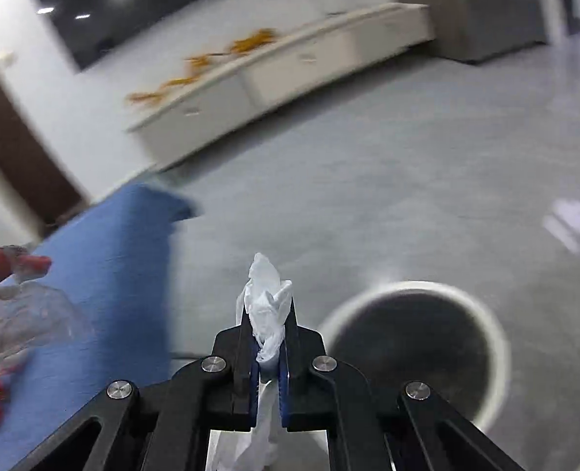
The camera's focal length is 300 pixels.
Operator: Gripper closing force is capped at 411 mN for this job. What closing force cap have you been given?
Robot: 411 mN
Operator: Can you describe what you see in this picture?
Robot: Your black gripper holds a crumpled, whitish, thin piece of material near a round white-rimmed container on a grey floor, with a blue-covered surface to the left.
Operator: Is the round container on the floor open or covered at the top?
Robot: Open at the top
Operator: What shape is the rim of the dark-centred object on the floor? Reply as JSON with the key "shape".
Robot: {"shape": "round"}
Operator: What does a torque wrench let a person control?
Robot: It lets a person control how tightly a bolt or nut is turned.
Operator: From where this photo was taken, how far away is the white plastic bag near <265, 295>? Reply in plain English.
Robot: 0.104 metres or so.
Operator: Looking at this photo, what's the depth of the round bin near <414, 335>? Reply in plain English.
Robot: 0.422 metres, roughly.
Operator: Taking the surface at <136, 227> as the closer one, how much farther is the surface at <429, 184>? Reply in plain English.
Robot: About 0.472 metres further away.
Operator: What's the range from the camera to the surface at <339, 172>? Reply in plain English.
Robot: I'd estimate 1.054 metres.
